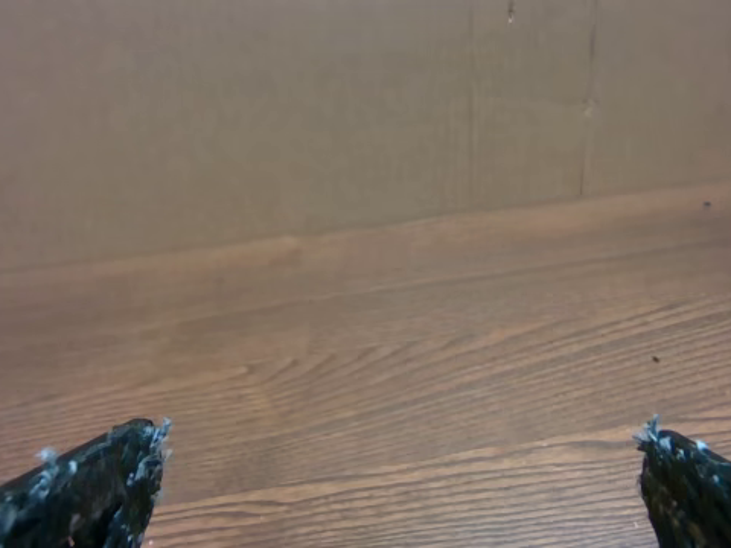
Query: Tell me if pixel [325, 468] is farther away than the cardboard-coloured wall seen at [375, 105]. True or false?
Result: false
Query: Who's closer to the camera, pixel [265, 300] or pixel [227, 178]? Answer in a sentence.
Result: Pixel [265, 300] is closer to the camera.
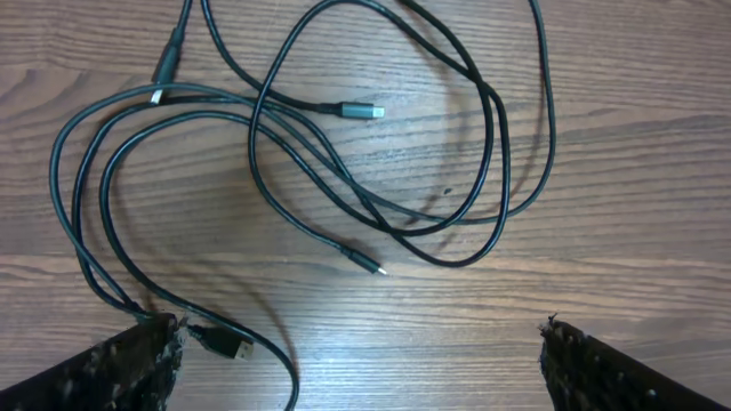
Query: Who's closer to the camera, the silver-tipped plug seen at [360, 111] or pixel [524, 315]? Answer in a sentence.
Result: The silver-tipped plug seen at [360, 111] is closer to the camera.
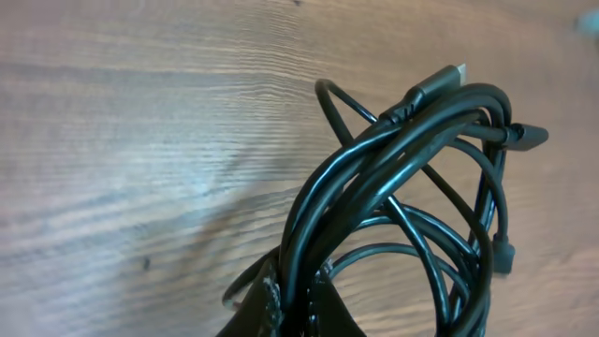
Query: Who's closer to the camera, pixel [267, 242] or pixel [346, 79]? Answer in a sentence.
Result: Pixel [267, 242] is closer to the camera.
